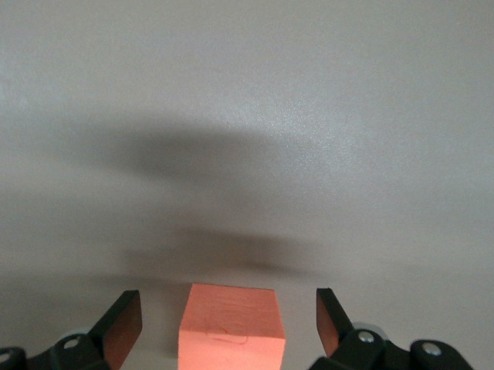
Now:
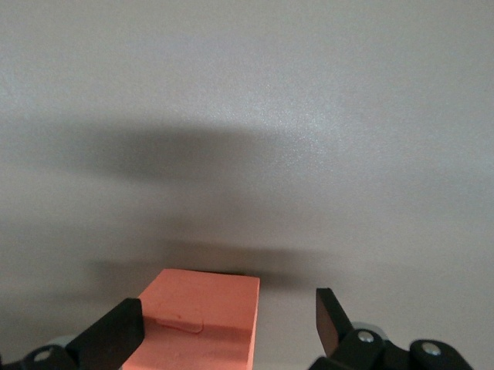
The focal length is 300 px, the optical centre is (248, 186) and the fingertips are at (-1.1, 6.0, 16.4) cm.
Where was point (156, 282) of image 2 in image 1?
[193, 298]
